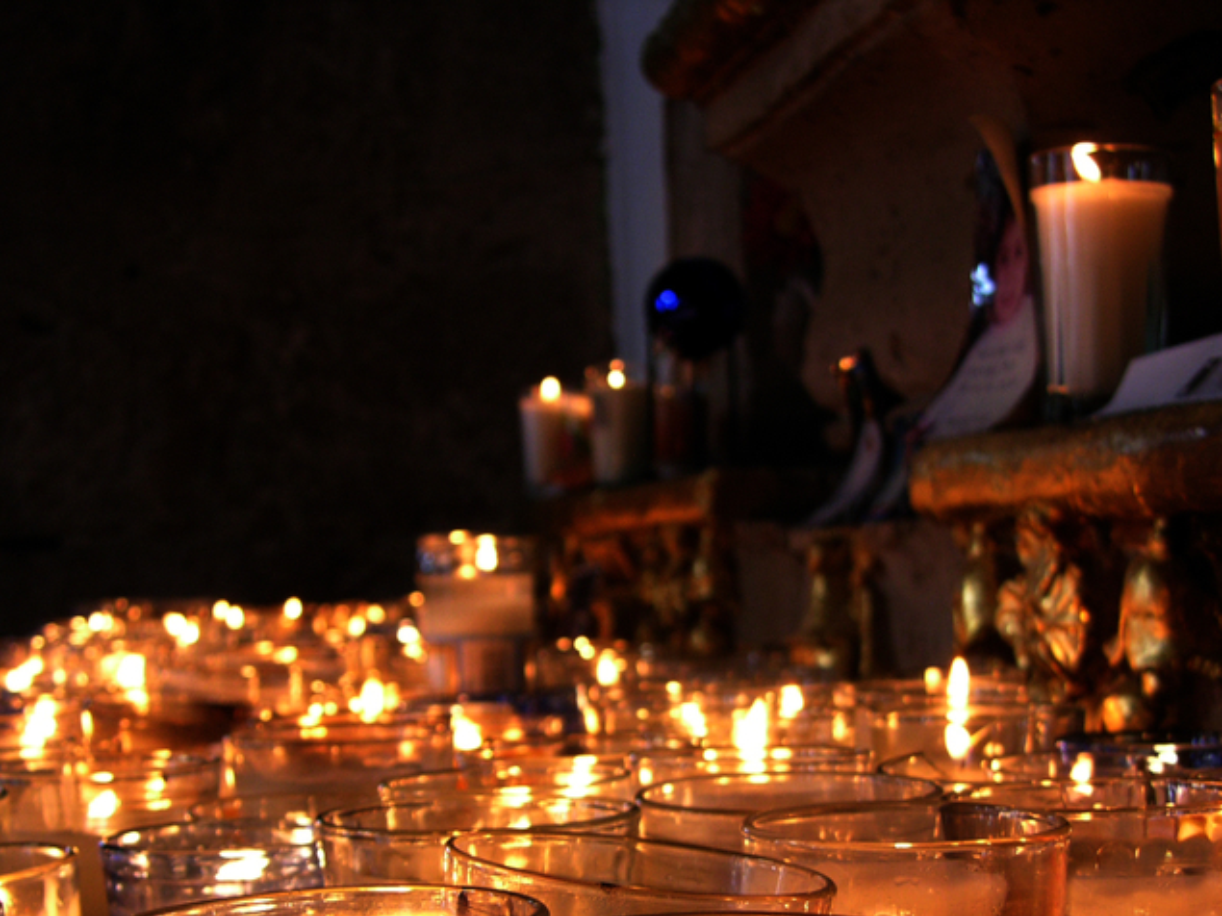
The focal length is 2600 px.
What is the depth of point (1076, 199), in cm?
97.8
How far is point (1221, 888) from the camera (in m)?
0.544
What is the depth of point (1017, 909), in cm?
52.7
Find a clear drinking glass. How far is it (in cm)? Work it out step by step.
Position in the image: (628, 874)
Edges: (447, 859), (832, 893)
Apparent size = sqrt((832 - 447)**2 + (893 - 859)**2) = 386 px
Real size ~ 8.0 cm
Depth = focal length * real size / apparent size = 2600 * 8.0 / 386 = 53.9 cm
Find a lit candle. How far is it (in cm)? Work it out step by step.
Position in the image: (1097, 260)
Edges: (1090, 403), (1103, 147)
Apparent size = sqrt((1103 - 1090)**2 + (403 - 147)**2) = 256 px
Real size ~ 9.7 cm
Depth = focal length * real size / apparent size = 2600 * 9.7 / 256 = 98.5 cm
